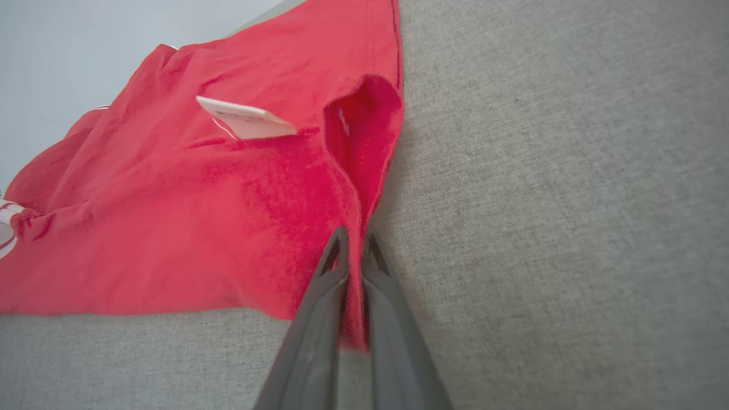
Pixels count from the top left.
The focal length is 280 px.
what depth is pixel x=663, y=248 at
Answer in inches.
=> About 2.9 in.
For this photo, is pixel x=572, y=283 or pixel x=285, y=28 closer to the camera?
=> Pixel x=572, y=283.
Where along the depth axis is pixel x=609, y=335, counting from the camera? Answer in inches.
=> About 2.9 in.
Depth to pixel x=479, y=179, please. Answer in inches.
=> About 4.0 in.
